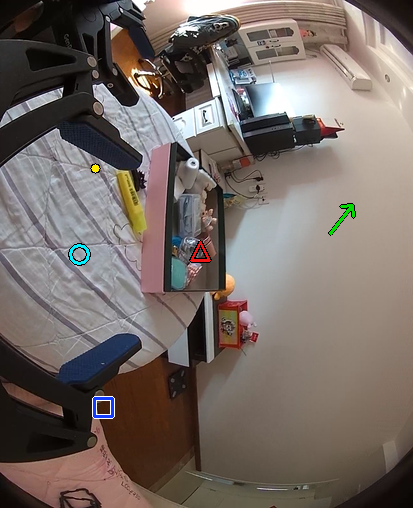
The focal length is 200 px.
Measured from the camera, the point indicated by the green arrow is 1101 millimetres away.
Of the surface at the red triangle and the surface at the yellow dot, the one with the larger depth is the surface at the red triangle.
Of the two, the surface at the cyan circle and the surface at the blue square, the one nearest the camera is the surface at the cyan circle.
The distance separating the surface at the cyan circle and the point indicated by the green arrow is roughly 1642 millimetres.
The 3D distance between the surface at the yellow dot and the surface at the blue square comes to 1275 millimetres.
